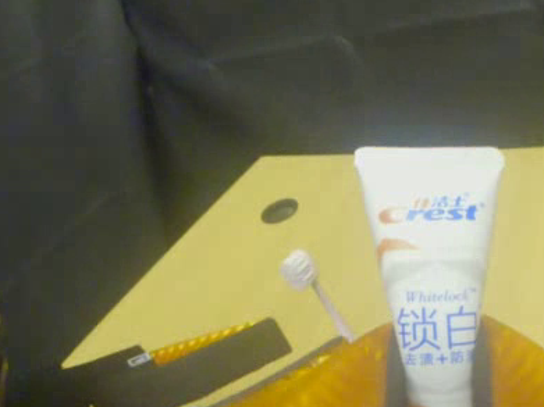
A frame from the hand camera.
Query: What is the distance between the camera and the point at <84, 3>?
(1) 127 cm
(2) 81 cm
Result: (2)
Query: What is the distance between the camera and the point at <277, 49>?
(1) 69 cm
(2) 135 cm
Result: (1)
Query: What is the distance between the camera and the point at <519, 364>?
(1) 20 cm
(2) 11 cm
Result: (2)
Query: What is the distance between the camera and the white toothpaste tube located at <432, 266>?
(1) 11 cm
(2) 18 cm
(3) 27 cm
Result: (1)
